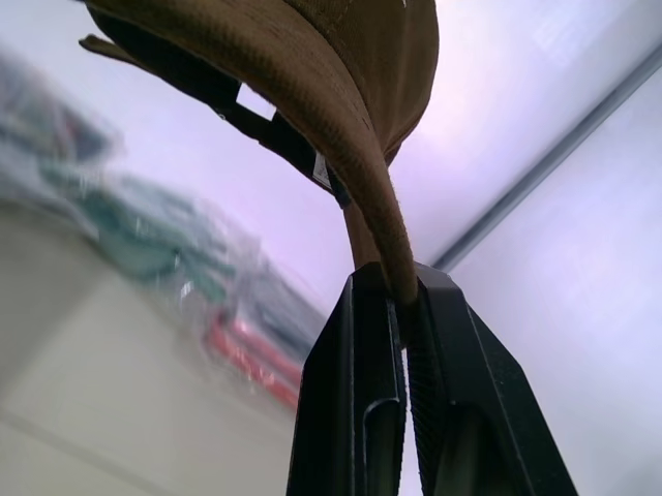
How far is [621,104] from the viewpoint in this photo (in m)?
0.808

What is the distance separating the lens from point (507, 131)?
82.6cm

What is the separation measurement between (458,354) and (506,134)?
87.2cm

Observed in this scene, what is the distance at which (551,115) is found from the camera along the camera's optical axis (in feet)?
2.723

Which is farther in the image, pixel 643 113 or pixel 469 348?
pixel 643 113

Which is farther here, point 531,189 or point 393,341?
point 531,189

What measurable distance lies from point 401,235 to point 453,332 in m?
0.018

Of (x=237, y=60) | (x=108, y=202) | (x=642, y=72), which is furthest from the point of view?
(x=642, y=72)

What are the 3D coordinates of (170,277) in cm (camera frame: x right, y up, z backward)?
(-16.8, -3.3, -43.4)

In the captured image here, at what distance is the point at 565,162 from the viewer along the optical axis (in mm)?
825

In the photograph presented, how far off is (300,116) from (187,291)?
15.91 inches

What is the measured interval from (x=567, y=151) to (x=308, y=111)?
3.074 ft

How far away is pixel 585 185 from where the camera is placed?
82.9cm

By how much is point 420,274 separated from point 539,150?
903 millimetres

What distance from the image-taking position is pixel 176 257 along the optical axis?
0.437 metres

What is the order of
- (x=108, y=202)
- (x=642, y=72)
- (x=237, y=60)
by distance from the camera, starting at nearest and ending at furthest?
1. (x=237, y=60)
2. (x=108, y=202)
3. (x=642, y=72)

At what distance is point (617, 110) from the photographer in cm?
81.0

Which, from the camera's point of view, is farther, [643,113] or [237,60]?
[643,113]

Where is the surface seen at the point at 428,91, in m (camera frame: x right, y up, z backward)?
(0.039, 0.061, -0.159)

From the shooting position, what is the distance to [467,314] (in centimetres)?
7.1

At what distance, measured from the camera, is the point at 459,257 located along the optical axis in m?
0.866

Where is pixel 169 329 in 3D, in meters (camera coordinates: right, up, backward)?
(-0.162, -0.084, -0.417)

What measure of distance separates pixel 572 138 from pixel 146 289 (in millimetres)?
850
